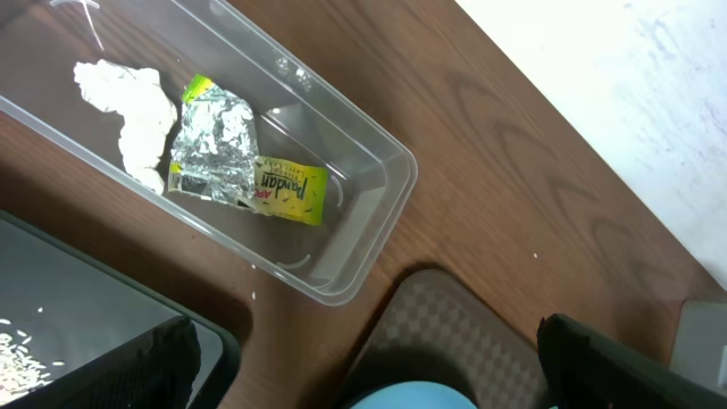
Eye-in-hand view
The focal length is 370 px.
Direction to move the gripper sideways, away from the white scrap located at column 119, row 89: right.
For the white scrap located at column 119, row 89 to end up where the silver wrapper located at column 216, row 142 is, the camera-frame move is 6cm to the right, 3cm down and 3cm forward.
